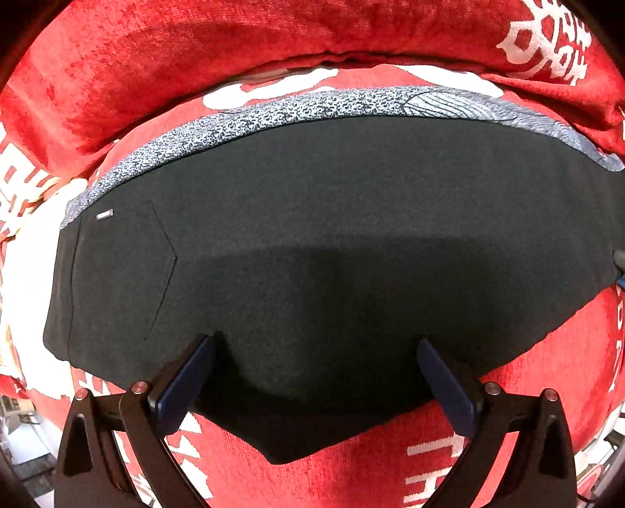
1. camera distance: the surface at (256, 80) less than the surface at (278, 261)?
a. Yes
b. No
b
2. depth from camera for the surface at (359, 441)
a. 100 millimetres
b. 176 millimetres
a
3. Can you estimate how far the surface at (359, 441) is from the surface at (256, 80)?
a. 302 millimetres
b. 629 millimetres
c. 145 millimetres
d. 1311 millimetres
a
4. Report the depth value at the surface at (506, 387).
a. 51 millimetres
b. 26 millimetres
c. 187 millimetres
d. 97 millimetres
d
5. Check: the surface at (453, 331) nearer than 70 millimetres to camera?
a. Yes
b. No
b
